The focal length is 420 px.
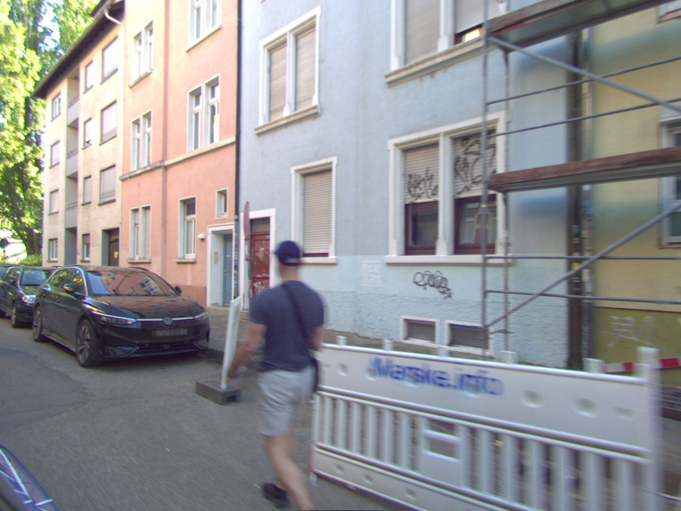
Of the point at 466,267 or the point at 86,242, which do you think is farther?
the point at 86,242

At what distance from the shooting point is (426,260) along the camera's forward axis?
23.7 feet

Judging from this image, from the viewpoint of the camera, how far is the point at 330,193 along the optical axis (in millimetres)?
9419

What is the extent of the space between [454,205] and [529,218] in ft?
4.34

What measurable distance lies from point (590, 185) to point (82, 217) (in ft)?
74.5

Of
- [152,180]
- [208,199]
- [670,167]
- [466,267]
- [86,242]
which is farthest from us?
[86,242]

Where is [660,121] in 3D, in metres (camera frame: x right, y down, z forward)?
(3.94, -1.60, 5.16)

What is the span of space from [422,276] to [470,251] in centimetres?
93

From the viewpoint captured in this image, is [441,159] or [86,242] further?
[86,242]

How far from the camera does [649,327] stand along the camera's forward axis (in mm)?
5184

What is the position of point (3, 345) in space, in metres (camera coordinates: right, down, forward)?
(-6.19, 1.60, 7.89)

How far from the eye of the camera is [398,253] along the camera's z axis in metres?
7.71

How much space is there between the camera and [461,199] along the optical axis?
294 inches

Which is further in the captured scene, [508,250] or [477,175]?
[477,175]

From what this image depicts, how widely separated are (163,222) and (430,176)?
10.6 m

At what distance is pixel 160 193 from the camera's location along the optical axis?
14.8 metres

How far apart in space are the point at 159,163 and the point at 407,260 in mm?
10741

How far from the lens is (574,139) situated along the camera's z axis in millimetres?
5763

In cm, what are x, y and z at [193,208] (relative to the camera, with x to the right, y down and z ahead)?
(-496, -153, 1445)

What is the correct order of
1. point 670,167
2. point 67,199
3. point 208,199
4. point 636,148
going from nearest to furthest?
point 670,167 < point 636,148 < point 208,199 < point 67,199

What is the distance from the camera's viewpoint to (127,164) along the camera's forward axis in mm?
16980

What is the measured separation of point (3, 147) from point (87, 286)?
31558mm

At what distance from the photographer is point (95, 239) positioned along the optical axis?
65.5ft
